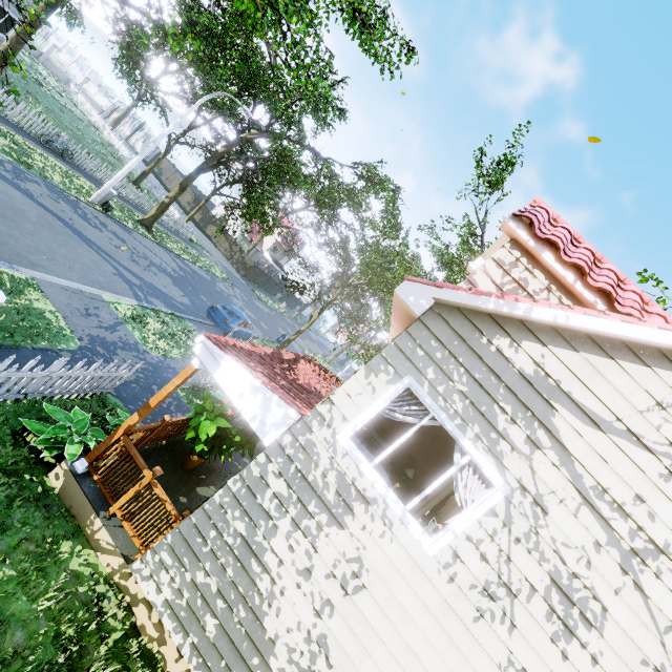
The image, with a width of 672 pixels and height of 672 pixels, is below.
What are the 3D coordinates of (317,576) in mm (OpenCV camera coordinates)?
(-256, 3359, 4684)

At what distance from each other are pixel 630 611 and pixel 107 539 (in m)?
7.24

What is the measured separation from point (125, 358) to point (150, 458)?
3.89 metres

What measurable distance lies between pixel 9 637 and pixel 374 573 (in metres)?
4.32

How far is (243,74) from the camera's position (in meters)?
17.3

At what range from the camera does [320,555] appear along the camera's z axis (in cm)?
472

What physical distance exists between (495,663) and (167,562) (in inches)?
184

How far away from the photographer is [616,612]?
4.14m

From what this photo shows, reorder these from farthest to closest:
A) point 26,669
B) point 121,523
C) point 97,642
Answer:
point 121,523
point 97,642
point 26,669

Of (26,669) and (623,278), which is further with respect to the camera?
(623,278)

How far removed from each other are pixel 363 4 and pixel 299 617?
1527 centimetres

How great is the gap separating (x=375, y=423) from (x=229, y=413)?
440cm

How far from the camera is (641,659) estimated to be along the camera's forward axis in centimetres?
406

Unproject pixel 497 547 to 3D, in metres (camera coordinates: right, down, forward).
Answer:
(2.12, 2.78, 4.41)

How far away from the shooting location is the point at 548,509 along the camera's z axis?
4.36 m

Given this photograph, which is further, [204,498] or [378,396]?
[204,498]

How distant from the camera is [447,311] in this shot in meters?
4.81

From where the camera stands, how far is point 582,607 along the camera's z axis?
13.8ft

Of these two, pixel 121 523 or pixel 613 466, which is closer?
pixel 613 466

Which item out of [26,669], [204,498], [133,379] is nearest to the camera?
[26,669]

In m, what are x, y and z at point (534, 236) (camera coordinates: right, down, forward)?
(2.99, -1.49, 5.05)

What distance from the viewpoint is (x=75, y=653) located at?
13.8ft

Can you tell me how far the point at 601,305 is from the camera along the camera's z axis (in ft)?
15.8
